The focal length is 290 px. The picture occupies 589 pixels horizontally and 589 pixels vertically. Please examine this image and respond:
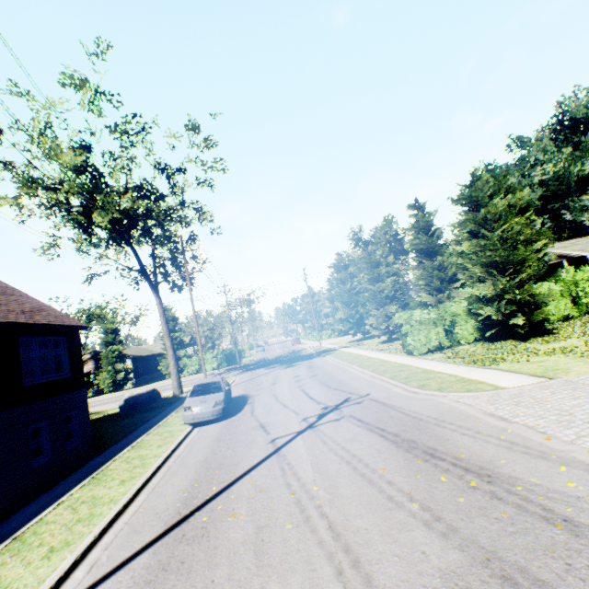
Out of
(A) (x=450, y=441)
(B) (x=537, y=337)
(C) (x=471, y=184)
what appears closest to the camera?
(A) (x=450, y=441)

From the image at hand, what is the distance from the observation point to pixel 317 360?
27.7 metres

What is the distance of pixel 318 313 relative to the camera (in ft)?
218

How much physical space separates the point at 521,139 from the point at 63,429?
88653 millimetres

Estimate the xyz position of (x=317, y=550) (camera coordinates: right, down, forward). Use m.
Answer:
(0.32, 3.69, 4.24)

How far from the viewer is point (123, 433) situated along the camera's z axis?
14.7 meters

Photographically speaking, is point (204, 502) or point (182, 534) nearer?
point (182, 534)

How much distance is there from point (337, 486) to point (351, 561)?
1.86 m

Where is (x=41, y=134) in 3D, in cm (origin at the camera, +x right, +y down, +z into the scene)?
(-1734, -1096, 2022)

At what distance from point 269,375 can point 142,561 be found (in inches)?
786

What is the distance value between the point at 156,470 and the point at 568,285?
2484 centimetres

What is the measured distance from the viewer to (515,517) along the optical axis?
13.3ft

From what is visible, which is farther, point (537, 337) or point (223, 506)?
point (537, 337)

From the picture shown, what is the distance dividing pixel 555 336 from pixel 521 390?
924 centimetres

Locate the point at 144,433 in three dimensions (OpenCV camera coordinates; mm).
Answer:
(-6756, 6257, 13305)

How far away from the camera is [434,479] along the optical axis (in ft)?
17.4

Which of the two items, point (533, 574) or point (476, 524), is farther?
point (476, 524)

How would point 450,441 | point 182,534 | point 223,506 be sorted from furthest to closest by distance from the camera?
point 450,441 → point 223,506 → point 182,534

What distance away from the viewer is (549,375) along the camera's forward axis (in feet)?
30.3

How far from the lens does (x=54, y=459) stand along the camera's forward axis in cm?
1319

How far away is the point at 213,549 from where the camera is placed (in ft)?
15.5

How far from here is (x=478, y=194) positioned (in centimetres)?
1662

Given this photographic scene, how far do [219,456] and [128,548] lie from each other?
11.7ft
